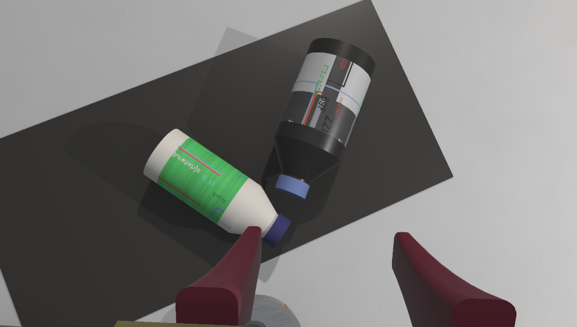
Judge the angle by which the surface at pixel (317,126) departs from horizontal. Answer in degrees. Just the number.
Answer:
1
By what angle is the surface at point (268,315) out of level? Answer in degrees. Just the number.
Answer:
0
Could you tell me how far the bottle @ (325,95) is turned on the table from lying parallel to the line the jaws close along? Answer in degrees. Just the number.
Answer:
71
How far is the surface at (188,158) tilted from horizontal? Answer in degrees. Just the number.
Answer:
18
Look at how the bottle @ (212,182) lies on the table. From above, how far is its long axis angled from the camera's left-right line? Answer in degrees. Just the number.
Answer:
34
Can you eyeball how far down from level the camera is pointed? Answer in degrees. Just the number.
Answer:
81
